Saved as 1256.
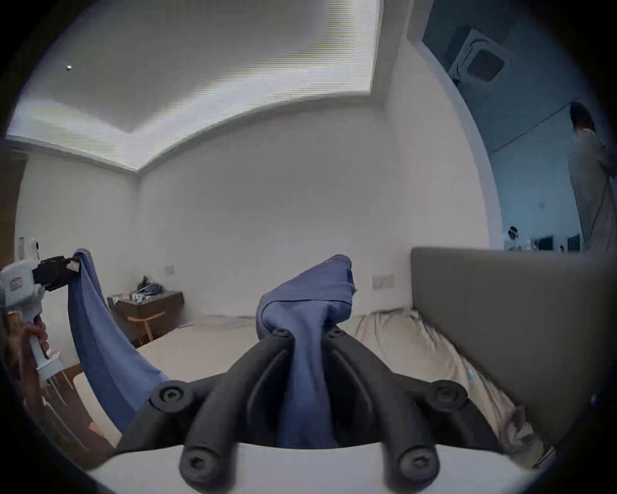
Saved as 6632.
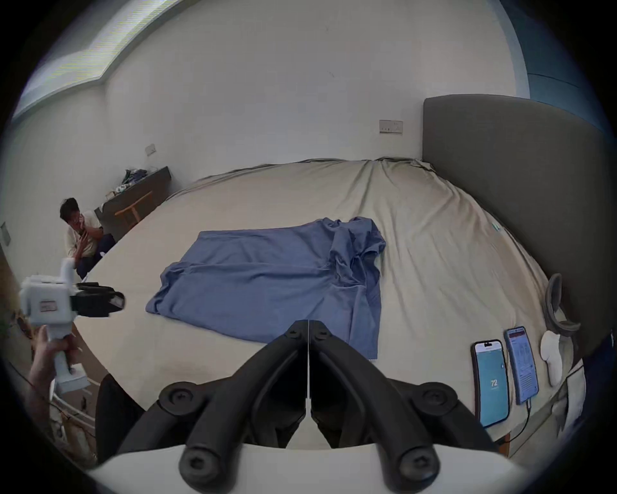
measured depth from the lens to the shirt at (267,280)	385mm
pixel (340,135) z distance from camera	1140mm
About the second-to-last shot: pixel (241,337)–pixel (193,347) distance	363mm
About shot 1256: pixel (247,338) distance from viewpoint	1137mm
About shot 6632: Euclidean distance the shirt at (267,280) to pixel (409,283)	303mm
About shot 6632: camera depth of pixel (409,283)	339mm
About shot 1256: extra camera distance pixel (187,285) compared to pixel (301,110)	234mm
